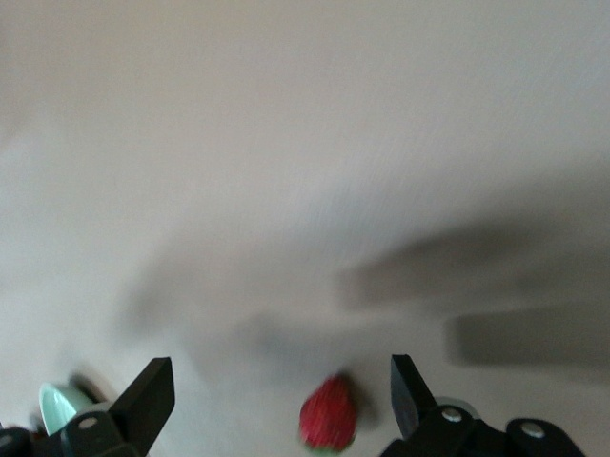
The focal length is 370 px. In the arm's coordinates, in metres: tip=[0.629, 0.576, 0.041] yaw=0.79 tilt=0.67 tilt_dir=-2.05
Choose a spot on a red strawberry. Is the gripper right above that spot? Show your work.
Red strawberry: at (329, 413)
Going straight down, the gripper lands at: (329, 326)
Error right in the image ≈ 0.011 m
Error up in the image ≈ -0.038 m
Image right, in the arm's axes = (cos(yaw), sin(yaw)) = (cos(0.79), sin(0.79)) = (0.704, 0.710)
Image up, in the arm's axes = (-sin(yaw), cos(yaw)) = (-0.710, 0.704)
Move = error right * image right + error up * image up = 0.011 * (0.704, 0.710) + (-0.038) * (-0.710, 0.704) = (0.035, -0.019) m
Target = tip + move = (0.629, 0.576) + (0.035, -0.019) = (0.664, 0.557) m
Length of the move = sqrt(0.035^2 + (-0.019)^2) = 0.040 m
Lined up (within 0.02 m)? 0.040 >= 0.02, so no
